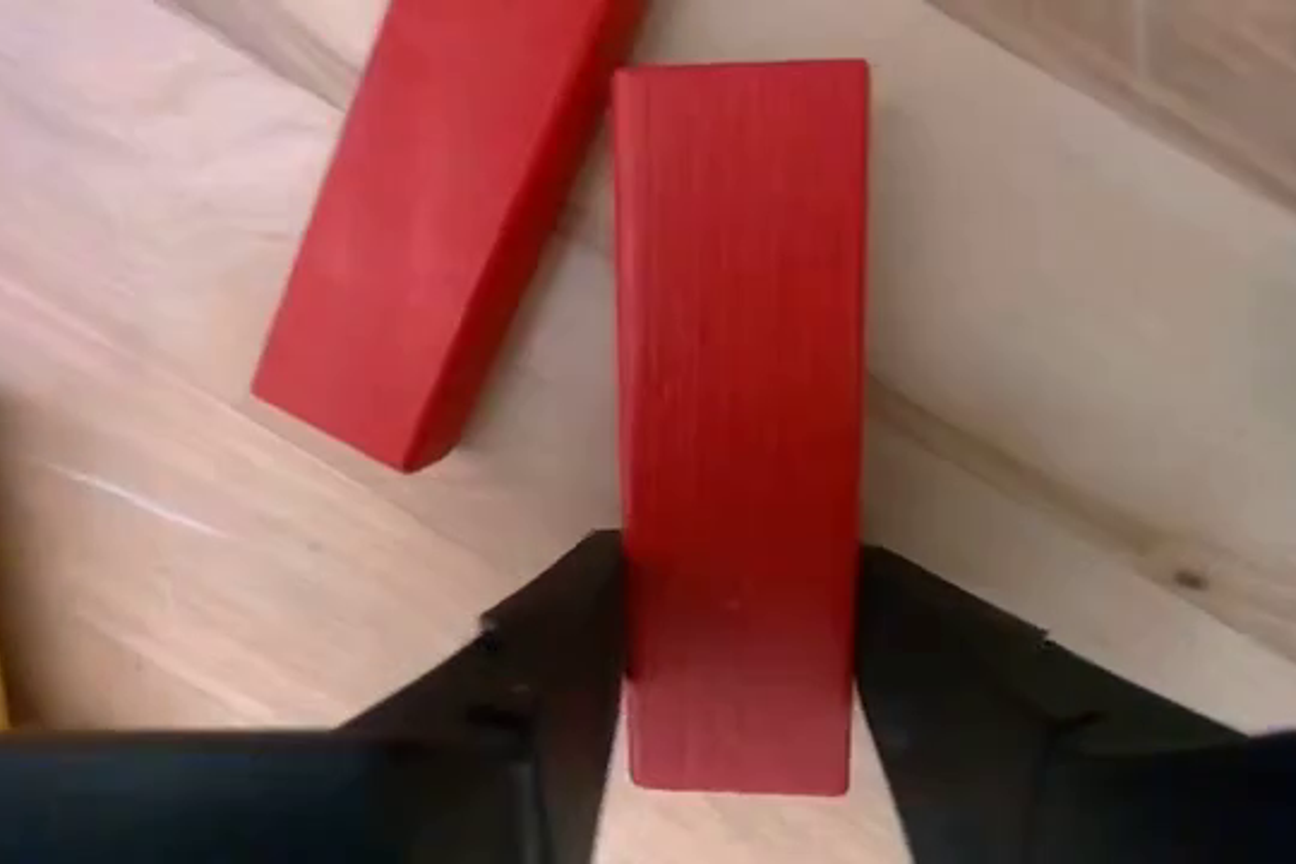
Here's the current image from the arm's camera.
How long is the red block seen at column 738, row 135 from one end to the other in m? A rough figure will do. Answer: 0.09 meters
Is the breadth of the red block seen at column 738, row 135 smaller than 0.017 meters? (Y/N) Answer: N
